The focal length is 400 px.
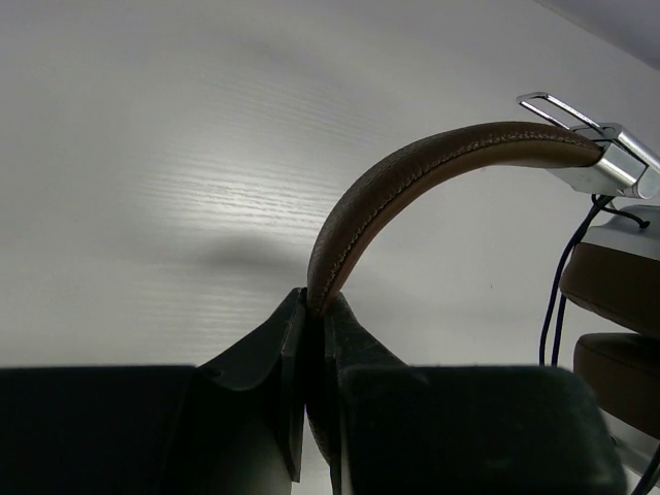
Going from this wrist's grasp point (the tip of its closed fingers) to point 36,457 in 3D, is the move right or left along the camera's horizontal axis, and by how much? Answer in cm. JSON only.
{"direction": "left", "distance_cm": 1.7}

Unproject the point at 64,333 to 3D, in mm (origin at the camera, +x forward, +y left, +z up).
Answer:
(215, 144, -43)

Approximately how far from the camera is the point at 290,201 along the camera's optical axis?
27.9 cm

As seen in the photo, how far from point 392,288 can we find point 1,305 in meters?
0.242

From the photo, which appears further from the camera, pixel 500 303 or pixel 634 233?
pixel 500 303

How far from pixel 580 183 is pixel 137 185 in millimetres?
223

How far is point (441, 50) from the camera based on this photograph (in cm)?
35.1

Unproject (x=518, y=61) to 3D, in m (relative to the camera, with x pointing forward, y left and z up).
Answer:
(0.399, -0.185, 0.191)

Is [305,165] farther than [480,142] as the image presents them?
Yes

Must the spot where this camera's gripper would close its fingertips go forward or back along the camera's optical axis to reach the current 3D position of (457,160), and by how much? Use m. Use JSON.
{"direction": "back", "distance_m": 0.032}

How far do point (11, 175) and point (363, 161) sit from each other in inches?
8.55

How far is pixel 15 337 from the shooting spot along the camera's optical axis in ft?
0.673

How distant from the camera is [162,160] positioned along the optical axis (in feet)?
0.792

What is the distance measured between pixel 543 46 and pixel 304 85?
29.1 cm

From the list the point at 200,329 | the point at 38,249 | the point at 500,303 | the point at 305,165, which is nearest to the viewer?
the point at 38,249

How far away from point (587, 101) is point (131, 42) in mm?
463

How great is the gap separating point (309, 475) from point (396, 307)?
0.442 ft

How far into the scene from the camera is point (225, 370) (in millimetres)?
75

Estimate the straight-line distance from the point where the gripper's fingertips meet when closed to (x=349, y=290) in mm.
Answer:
149

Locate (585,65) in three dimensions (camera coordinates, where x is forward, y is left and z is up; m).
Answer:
(0.453, -0.286, 0.213)

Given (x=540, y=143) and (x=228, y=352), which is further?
(x=540, y=143)

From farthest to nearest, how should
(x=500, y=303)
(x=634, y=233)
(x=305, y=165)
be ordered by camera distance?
1. (x=500, y=303)
2. (x=305, y=165)
3. (x=634, y=233)

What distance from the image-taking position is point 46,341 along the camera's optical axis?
0.693 ft

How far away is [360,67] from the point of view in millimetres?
311

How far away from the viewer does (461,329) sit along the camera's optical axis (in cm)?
34.7

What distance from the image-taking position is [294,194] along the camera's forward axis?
28.0 cm

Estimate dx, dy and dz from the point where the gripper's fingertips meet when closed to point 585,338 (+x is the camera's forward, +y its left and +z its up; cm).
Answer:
(2.3, -11.5, -2.1)
